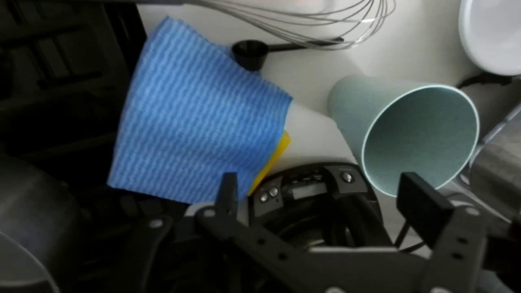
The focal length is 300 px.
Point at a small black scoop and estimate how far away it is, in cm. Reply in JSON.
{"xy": [250, 55], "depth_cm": 27.9}
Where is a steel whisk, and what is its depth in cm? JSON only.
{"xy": [317, 24], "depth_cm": 29.2}
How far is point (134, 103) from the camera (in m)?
0.26
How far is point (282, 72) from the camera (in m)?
0.31
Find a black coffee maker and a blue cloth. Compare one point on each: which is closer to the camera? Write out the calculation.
Black coffee maker: at (313, 195), depth ≈ 34.2 cm
Blue cloth: at (199, 114), depth ≈ 28.4 cm
Comparison: 28.4 < 34.2
Answer: blue cloth
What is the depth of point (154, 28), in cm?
28.0
